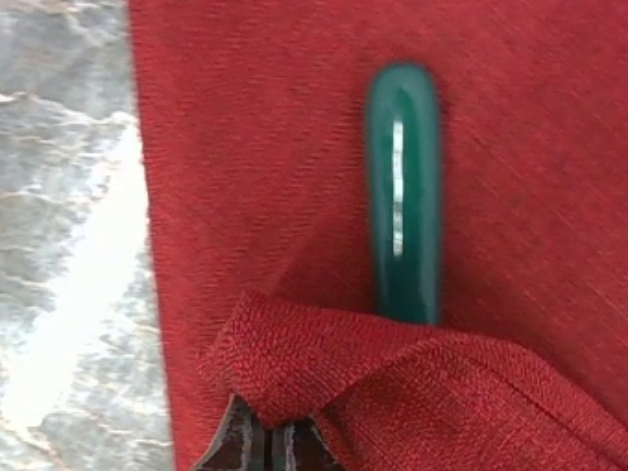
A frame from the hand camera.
[request] Kindly provide the distance between the spoon at (x=403, y=189) and the napkin at (x=580, y=87). (in centimetres) A rough figure will do. Tell me briefly.
[reply] Roughly 4 cm in a straight line.
[request] If I'm looking through this camera, how far away is the spoon at (x=403, y=189)? (in centimetres) A rough figure will do. Tell me briefly.
[reply] Looks like 15 cm.
[request] What depth would a depth sensor at the camera report for the napkin at (x=580, y=87)? (in centimetres) A rough figure will do. Tell me briefly.
[reply] About 16 cm from the camera.
[request] Tell me the distance between the camera and the point at (x=357, y=172). (in centimetres) A rough figure will do. Answer in a sentence.
[reply] I'd estimate 16 cm.
[request] How far is the point at (x=202, y=187) from where the picture was taken? (in centimetres) A rough figure will do. Answer in a sentence.
[reply] The depth is 16 cm.
[request] What's the z-distance of the point at (x=567, y=21) from the camera? (in centimetres) A rough figure will do. Tell me briefly.
[reply] Roughly 16 cm from the viewpoint.
